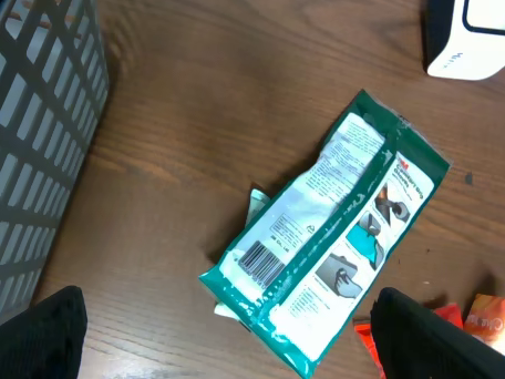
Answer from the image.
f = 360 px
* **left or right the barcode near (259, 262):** right
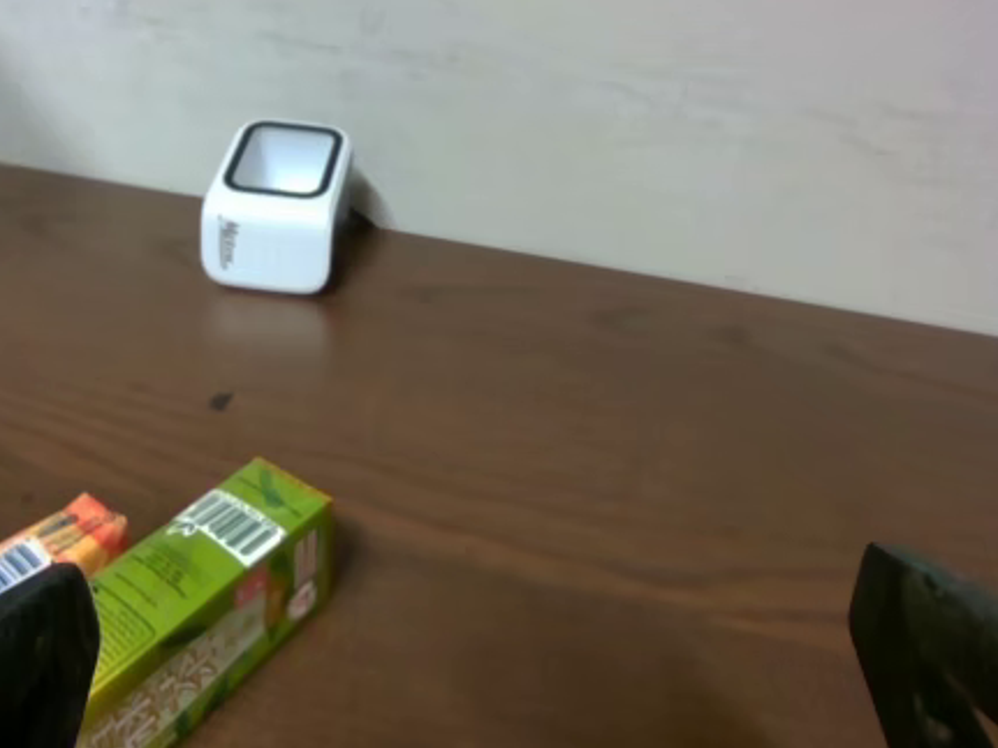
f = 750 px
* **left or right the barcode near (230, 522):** left
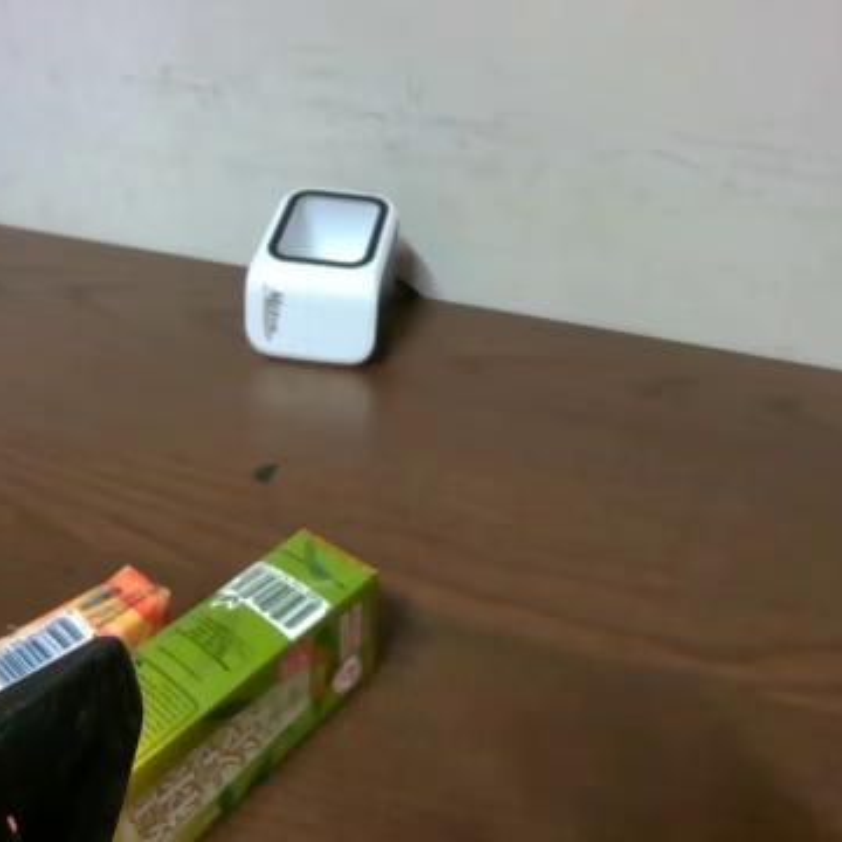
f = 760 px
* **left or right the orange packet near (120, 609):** left
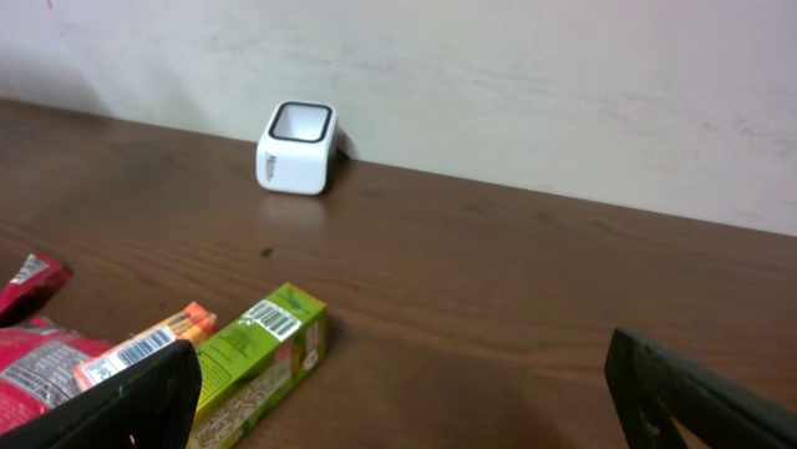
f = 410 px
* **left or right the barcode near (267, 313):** left
